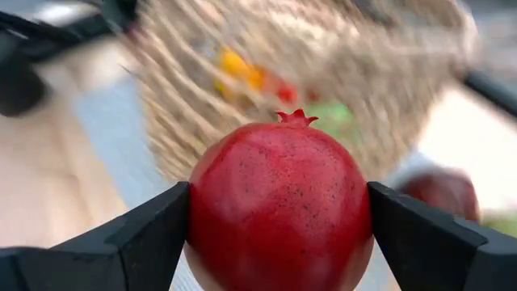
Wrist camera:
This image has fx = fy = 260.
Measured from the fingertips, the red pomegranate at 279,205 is 1.1 in away.
